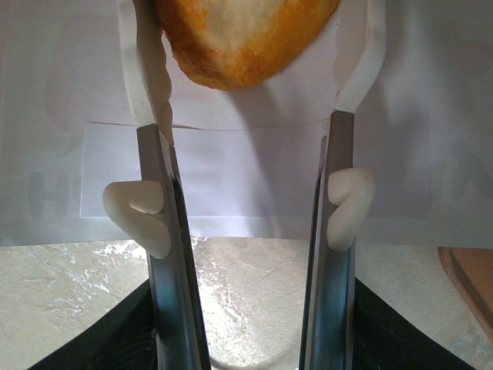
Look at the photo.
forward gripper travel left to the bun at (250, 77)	62 mm.
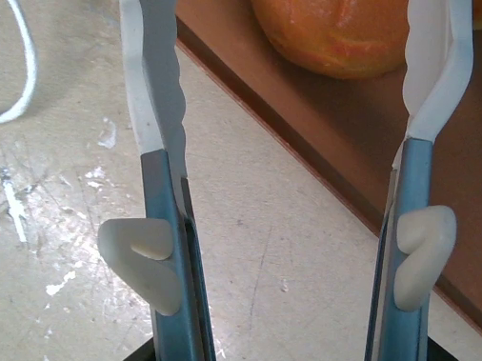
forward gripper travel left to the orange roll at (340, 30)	95 mm.
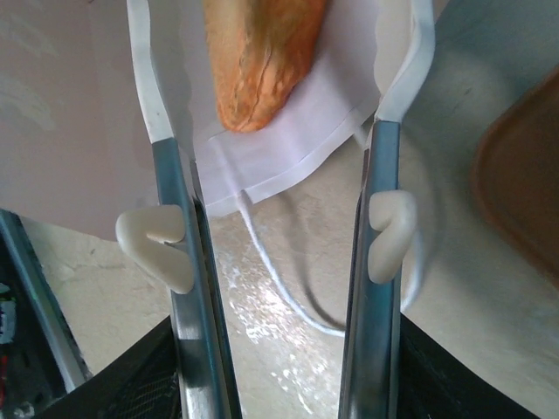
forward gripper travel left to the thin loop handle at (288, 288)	84 mm.
